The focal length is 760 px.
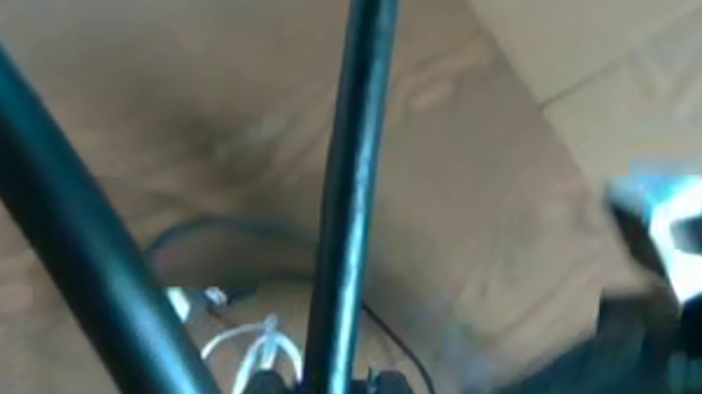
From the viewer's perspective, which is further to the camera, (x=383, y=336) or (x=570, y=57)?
(x=570, y=57)

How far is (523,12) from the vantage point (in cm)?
94.5

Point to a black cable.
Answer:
(360, 78)

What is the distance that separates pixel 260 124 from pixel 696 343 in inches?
15.28

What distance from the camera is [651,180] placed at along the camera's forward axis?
0.290m

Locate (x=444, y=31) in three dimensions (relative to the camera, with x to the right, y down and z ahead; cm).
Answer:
(11.0, -19.8, 89.4)

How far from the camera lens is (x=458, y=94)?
84.8 cm

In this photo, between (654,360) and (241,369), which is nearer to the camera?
(654,360)

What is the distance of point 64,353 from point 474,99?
1.902 ft

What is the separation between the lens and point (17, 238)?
1.377 feet

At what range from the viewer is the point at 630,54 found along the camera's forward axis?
35.08 inches

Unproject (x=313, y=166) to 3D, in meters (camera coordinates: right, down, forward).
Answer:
(-0.031, -0.026, 0.623)

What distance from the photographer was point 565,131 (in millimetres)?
963

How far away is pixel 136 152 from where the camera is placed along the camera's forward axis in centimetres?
50.3

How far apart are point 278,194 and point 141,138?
4.63 inches

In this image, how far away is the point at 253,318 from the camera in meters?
0.510

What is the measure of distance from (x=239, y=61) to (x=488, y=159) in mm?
328

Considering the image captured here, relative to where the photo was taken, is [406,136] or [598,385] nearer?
[598,385]
